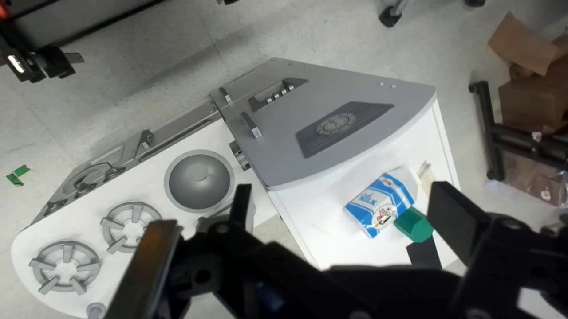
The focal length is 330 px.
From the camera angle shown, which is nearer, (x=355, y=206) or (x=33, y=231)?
(x=355, y=206)

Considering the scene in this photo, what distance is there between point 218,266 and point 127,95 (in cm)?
114.4

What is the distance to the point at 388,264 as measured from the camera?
0.521 metres

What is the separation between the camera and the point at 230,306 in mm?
108

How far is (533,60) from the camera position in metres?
1.431

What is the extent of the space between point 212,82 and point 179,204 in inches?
21.26

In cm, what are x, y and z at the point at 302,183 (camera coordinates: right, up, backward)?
(2.3, -2.9, -40.0)

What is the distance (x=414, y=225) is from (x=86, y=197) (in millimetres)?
685

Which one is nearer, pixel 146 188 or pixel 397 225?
pixel 397 225

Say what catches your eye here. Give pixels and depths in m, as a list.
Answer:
- green block [415,225]: 0.450 m
- cabinet [279,137]: 0.515 m

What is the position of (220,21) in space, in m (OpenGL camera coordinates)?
(-0.215, 0.474, -1.115)

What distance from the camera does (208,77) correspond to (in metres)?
1.167

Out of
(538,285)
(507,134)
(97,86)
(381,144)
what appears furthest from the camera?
(507,134)

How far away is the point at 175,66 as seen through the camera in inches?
44.18

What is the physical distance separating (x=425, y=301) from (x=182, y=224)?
804 mm

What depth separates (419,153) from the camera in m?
0.457

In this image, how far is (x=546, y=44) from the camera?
4.681ft

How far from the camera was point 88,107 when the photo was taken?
1084 millimetres
